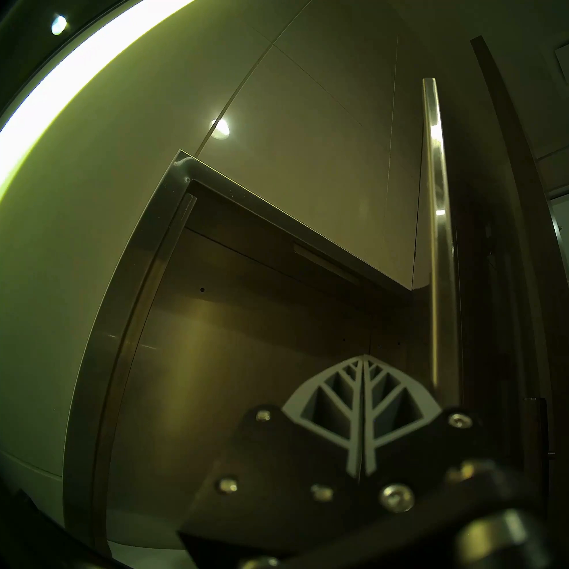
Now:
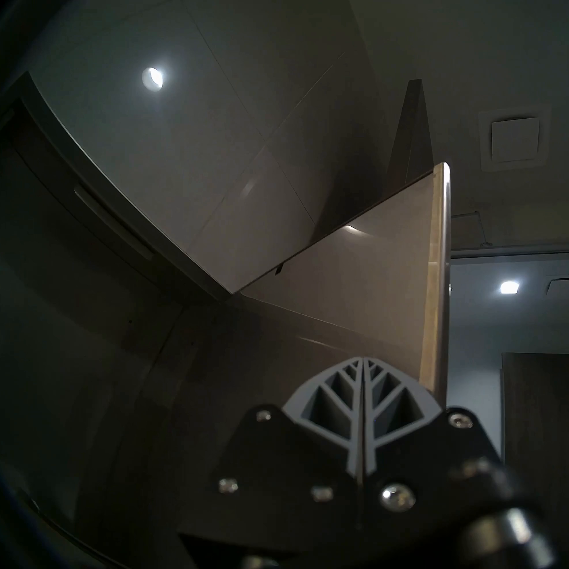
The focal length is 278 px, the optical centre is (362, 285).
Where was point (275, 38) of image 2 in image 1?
[352, 51]
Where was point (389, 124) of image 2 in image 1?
[454, 84]
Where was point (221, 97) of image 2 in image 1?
[347, 127]
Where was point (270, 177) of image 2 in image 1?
[402, 181]
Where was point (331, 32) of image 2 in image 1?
[381, 23]
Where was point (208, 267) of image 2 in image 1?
[393, 276]
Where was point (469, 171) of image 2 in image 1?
[551, 103]
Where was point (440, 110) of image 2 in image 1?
[501, 53]
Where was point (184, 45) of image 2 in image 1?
[302, 89]
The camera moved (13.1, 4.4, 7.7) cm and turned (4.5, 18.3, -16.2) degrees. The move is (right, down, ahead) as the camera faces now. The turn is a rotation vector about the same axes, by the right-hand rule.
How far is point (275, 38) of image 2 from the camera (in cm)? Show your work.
In image 1: (352, 51)
Lens distortion: too large to triangulate
Depth: about 53.0 cm
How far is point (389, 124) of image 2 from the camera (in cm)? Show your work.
In image 1: (454, 84)
Lens distortion: too large to triangulate
Depth: about 135.7 cm
